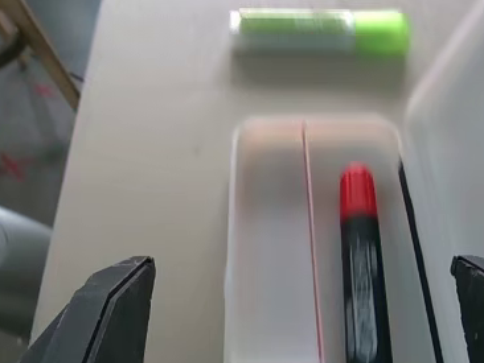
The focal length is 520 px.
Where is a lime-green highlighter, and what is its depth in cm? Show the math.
Pixel: (374, 33)
Opposite edges: (230, 28), (410, 33)
Size in pixels = √((410 - 230)² + (33 - 28)²) = 180 px
Physical size ≈ 11.2 cm
Distance = focal length · physical size / size in pixels = 520 · 11.2 / 180 = 32.4 cm
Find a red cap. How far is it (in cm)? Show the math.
Pixel: (357, 196)
Opposite edges: (340, 191), (373, 191)
Size in pixels = 373 - 340 = 33 px
Physical size ≈ 1.6 cm
Distance = focal length · physical size / size in pixels = 520 · 1.6 / 33 = 25.2 cm
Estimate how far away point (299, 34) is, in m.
0.32
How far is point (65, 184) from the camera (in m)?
0.27
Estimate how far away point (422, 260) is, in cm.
23.3
